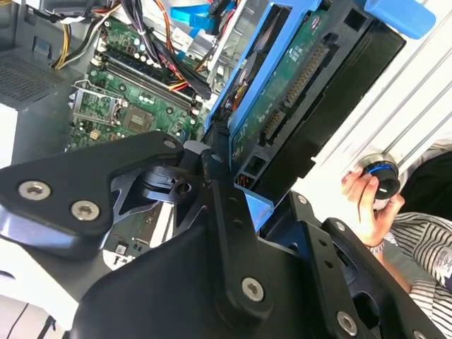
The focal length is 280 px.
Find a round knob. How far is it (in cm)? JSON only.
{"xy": [378, 165], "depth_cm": 46.2}
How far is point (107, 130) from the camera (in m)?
0.445
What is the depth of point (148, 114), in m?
0.428
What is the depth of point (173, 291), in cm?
6.1
